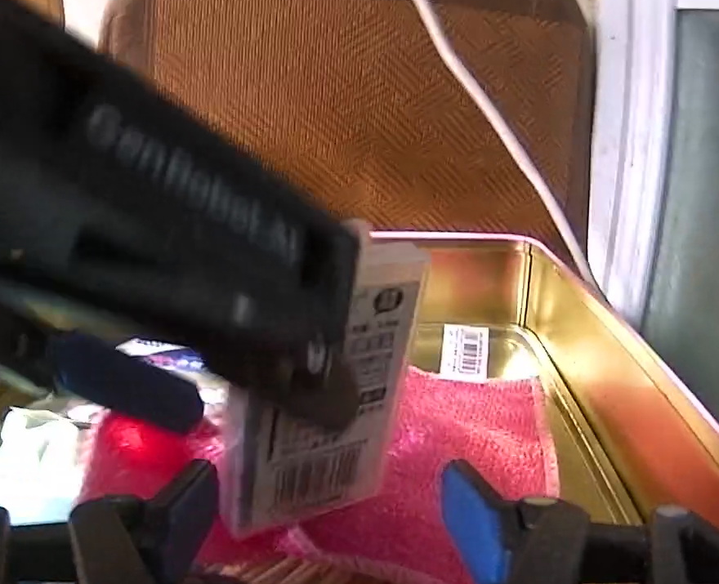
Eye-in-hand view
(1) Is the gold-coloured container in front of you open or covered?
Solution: Open, with no lid on
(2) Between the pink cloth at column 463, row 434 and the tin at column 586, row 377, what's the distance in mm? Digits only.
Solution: 83
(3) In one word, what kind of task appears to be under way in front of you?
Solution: Grasping
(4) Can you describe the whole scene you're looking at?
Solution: A black gripper arm reaches in from the left and holds a pale, barcoded packet over a shiny gold metal container. A pink cloth and some other items lie inside the container, and a small barcode label is stuck to it. Behind it are a brown textured surface, a white cable and a pale vertical frame.
